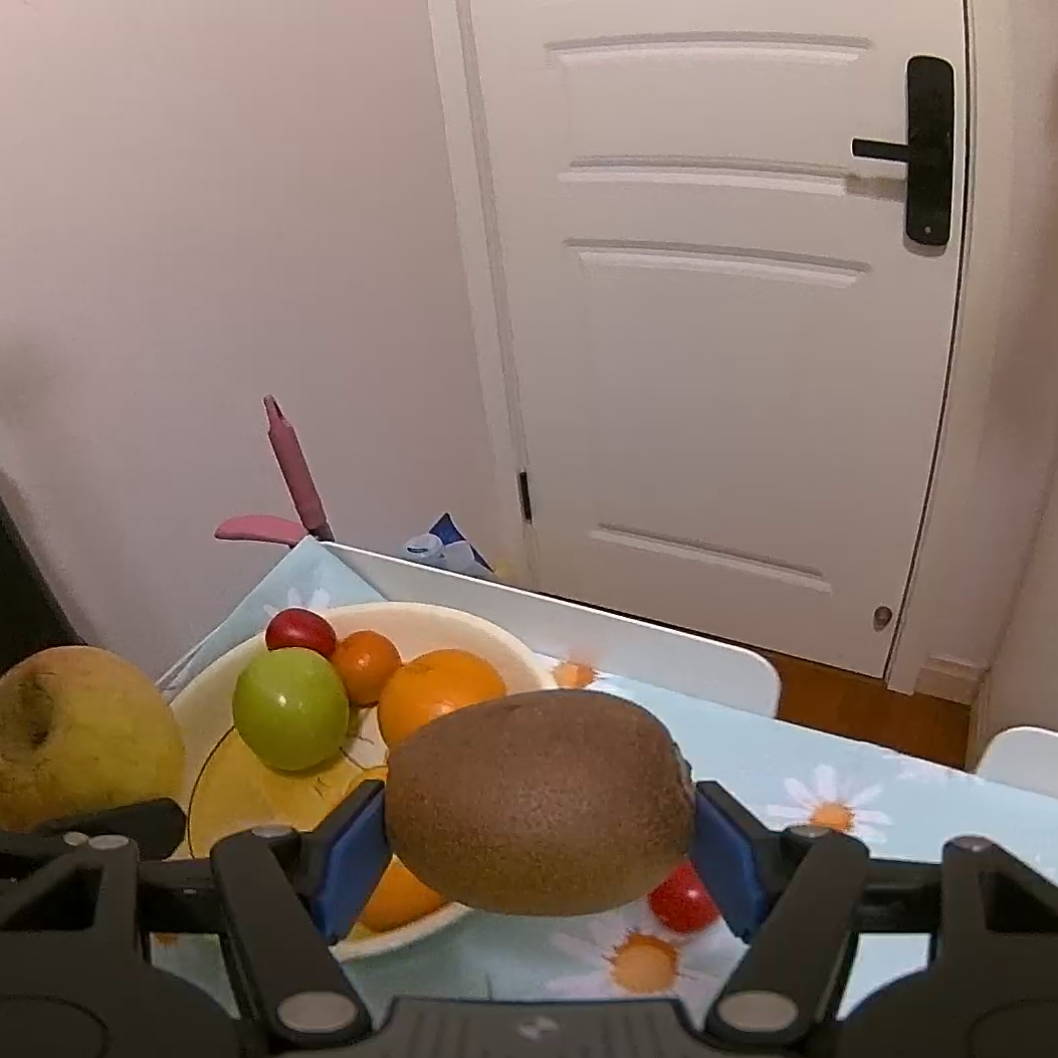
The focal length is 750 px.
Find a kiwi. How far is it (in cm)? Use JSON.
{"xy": [537, 801], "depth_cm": 12.1}
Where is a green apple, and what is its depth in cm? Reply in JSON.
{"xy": [288, 710], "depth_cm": 32.4}
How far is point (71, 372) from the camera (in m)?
0.677
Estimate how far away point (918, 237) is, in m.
0.851
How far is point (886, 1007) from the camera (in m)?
0.054
